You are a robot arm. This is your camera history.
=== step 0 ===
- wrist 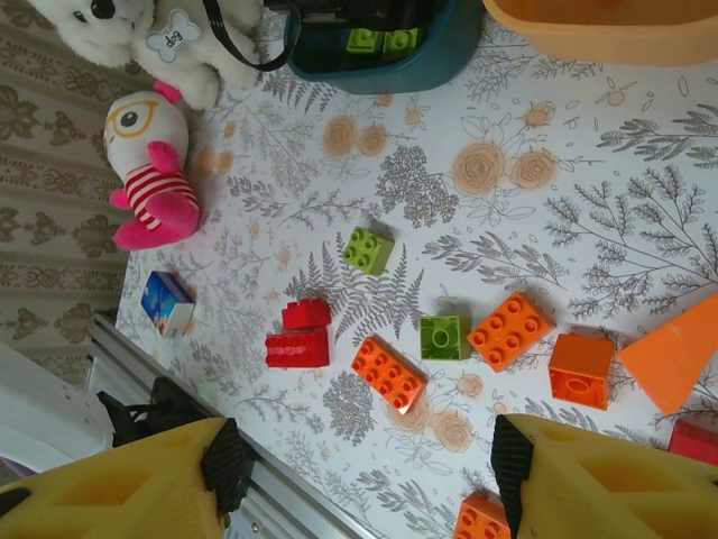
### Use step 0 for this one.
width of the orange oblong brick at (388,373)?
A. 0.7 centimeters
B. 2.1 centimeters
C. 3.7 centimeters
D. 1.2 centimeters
C

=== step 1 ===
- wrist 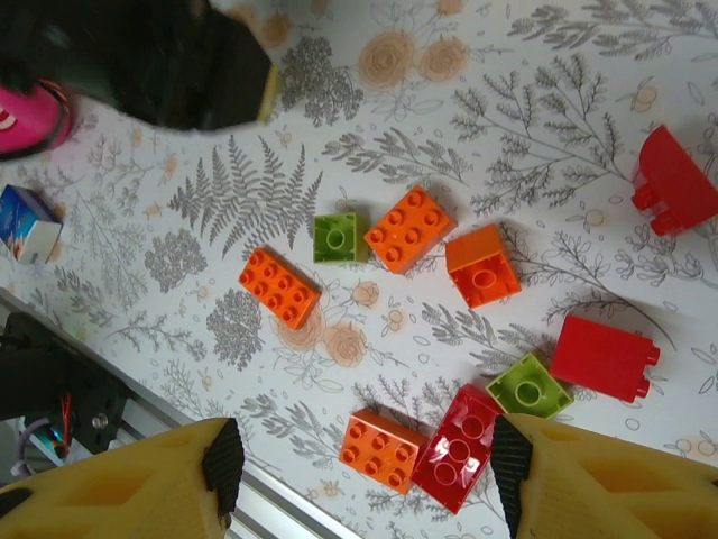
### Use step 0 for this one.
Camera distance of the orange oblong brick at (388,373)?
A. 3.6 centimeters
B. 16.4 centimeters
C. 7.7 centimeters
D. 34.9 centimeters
D

